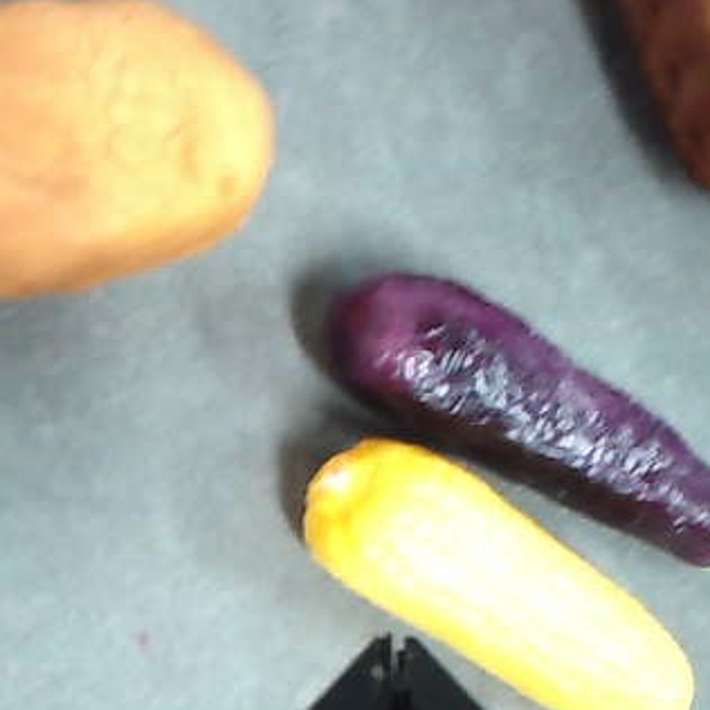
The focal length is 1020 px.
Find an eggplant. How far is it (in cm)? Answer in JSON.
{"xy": [419, 347], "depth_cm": 24.8}
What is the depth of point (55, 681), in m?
0.235
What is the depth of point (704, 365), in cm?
34.0
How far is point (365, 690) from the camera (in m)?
0.113
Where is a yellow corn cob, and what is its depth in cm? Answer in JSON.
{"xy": [405, 526], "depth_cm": 23.8}
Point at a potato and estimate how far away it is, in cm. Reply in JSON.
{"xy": [30, 144], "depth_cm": 18.8}
